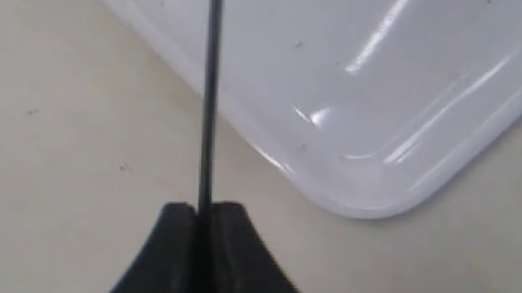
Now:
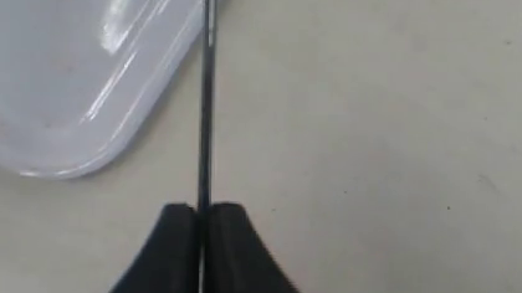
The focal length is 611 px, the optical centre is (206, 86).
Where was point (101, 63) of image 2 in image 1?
[415, 111]
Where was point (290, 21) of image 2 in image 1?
out of view
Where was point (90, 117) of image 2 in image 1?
[389, 162]
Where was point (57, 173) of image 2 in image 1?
[345, 209]
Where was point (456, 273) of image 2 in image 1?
out of view
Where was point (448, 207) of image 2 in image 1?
out of view
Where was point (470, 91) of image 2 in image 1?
out of view
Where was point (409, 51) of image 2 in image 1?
out of view
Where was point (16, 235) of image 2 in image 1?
[287, 255]
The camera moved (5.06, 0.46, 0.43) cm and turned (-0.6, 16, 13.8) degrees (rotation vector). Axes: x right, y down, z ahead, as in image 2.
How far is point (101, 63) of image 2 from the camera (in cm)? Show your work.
Match in image 1: (415, 111)
Lens distortion: small
With the camera's turn undone = (415, 111) rotated by (0.6, -16, -13.8) degrees = (237, 75)
Parallax in x = 237 - 101 = 136 px
Pixels from centre = 237 - 206 = 31 px
Depth = (focal length * move right - pixels from centre * move ahead) / parallax = (611 * 5.06 - 31 * 0.43) / 136 = (3091.66 - 13.33) / 136 = 3078.33 / 136 = 22.6 cm
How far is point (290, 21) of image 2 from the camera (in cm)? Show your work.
Match in image 1: out of view, so can't triangulate
Estimated depth ≈ 24.8 cm
